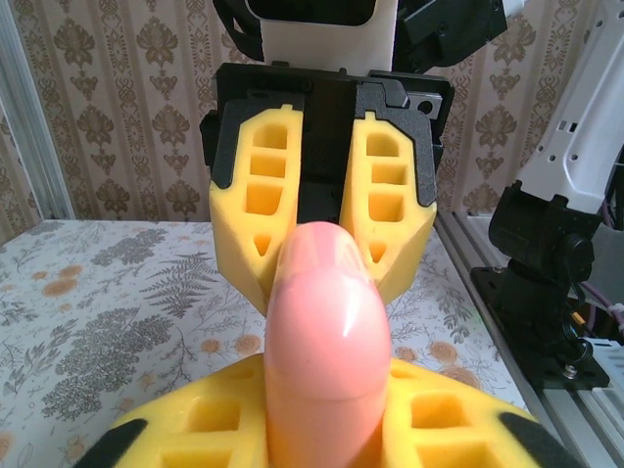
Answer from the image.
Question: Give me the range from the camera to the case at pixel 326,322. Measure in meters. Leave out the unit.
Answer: 0.057

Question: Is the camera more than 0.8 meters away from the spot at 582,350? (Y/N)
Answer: N

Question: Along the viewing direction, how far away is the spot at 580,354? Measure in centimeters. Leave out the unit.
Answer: 36.3

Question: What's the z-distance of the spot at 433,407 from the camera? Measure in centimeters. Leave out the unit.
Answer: 6.9

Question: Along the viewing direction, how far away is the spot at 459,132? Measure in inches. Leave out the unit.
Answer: 25.5

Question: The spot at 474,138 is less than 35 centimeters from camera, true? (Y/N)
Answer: N

